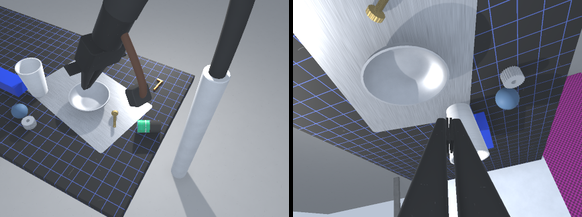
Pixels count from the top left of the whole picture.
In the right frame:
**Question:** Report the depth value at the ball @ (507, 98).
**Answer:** 13.0 inches or so.

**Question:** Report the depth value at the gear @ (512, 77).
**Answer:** 11.9 inches or so.

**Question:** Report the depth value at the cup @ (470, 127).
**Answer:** 13.4 inches or so.

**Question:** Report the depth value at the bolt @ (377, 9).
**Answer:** 7.6 inches or so.

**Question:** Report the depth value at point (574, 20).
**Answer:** 10.0 inches or so.

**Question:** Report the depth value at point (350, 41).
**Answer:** 9.1 inches or so.

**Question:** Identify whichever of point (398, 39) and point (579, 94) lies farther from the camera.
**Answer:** That's point (579, 94).

